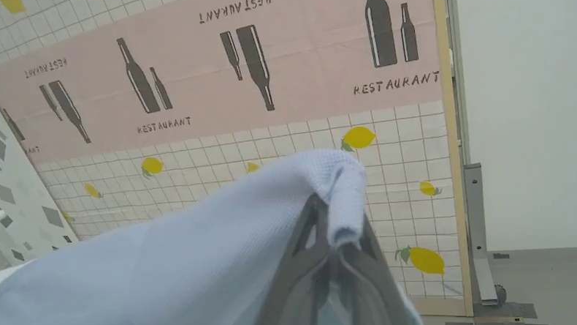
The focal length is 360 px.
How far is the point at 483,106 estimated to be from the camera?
83.9 cm

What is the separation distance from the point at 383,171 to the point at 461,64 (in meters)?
0.305

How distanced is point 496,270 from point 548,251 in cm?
15.6

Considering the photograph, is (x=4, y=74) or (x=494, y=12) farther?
(x=4, y=74)

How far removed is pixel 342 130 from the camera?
0.802 m

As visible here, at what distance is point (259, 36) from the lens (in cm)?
77.2

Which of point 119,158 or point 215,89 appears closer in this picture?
point 215,89

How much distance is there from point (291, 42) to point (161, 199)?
625 mm

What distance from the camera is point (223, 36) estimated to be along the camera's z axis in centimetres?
80.1

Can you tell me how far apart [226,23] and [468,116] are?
2.006ft

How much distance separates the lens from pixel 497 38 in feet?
2.526

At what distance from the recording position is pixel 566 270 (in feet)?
3.087

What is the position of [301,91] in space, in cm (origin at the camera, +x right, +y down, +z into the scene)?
(3.1, -15.6, 79.6)

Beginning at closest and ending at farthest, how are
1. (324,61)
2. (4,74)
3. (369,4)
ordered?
(369,4) → (324,61) → (4,74)

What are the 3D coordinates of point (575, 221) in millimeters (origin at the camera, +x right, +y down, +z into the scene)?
(762, 156, 875)

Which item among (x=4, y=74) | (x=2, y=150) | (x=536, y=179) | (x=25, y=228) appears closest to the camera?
(x=536, y=179)

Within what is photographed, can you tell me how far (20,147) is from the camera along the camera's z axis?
119.8 centimetres

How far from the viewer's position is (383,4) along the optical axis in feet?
2.177

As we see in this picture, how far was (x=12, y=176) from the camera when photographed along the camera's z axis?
1.286m

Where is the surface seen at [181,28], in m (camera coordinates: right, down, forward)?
(-0.234, -0.297, 0.824)

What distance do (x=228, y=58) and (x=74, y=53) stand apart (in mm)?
434

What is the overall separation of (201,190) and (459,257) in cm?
69.9

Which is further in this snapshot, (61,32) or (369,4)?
(61,32)
